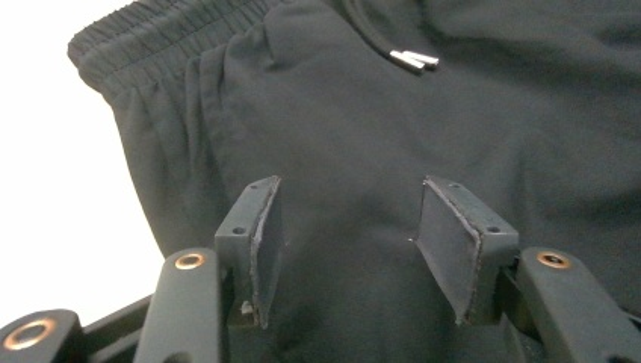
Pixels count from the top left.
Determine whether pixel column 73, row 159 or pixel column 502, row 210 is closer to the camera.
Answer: pixel column 502, row 210
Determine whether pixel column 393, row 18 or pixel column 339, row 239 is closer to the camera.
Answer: pixel column 339, row 239
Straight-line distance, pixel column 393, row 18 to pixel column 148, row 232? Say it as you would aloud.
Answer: seventeen centimetres
